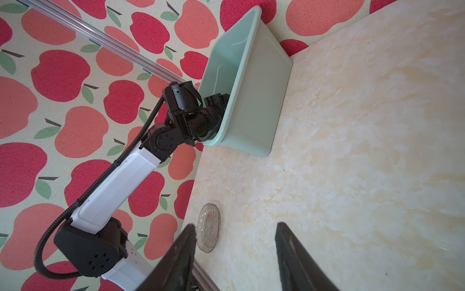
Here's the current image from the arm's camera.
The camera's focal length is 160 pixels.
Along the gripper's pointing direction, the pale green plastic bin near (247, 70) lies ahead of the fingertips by 35.7 cm.
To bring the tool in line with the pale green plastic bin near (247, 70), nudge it right.
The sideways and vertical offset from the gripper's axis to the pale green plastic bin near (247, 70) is 3.5 cm to the right and 4.9 cm up.
